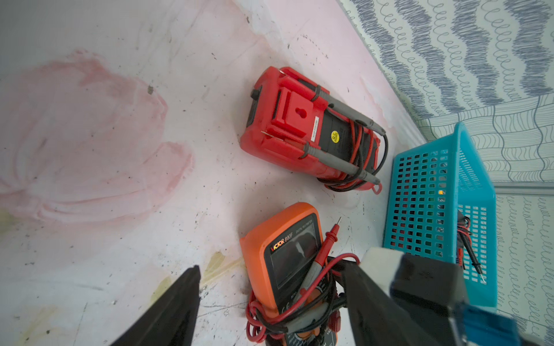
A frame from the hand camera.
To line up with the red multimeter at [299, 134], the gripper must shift right.
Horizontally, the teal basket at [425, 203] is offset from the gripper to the right.
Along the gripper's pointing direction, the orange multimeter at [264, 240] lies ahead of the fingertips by two inches.
